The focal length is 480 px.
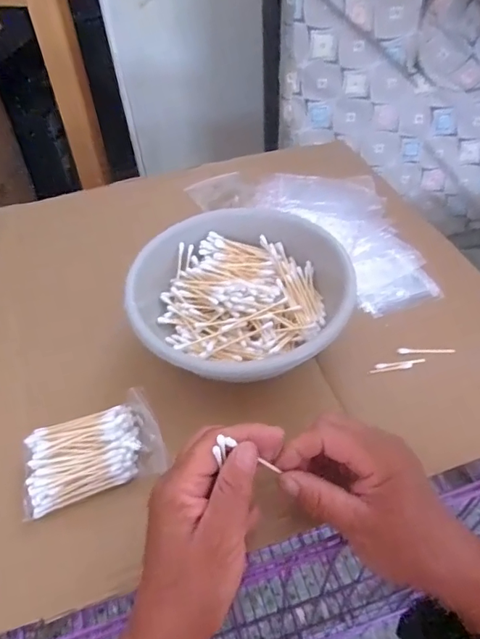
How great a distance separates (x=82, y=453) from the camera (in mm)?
358

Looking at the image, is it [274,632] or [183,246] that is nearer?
[183,246]

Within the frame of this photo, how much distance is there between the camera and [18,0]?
40.88 inches

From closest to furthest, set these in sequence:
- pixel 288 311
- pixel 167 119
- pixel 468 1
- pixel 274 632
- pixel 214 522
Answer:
pixel 214 522
pixel 288 311
pixel 468 1
pixel 274 632
pixel 167 119

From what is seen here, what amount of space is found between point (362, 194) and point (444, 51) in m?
0.300

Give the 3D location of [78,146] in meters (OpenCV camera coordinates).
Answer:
(-0.430, -0.461, 1.269)

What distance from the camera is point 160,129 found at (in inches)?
42.99

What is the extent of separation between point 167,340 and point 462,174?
660 millimetres

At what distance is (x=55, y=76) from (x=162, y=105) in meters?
0.317

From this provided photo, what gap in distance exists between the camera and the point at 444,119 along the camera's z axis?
0.752 meters

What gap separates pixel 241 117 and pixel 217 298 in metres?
0.747

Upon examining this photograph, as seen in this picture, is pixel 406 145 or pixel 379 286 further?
pixel 406 145

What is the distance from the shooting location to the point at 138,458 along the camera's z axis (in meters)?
0.362

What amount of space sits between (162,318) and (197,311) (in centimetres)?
3.3

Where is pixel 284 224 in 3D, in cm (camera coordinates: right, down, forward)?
(4.3, -9.3, 46.3)

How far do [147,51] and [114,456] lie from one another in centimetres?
92.6

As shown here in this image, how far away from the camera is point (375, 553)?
0.935 feet

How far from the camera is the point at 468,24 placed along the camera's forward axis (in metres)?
0.655

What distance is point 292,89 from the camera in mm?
745

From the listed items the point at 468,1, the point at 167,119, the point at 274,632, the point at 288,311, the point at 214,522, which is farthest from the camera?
the point at 167,119

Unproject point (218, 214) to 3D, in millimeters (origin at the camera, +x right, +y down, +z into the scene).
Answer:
(-21, -104, 469)

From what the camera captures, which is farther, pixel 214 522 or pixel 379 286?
pixel 379 286

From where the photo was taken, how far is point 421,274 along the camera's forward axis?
1.587 feet
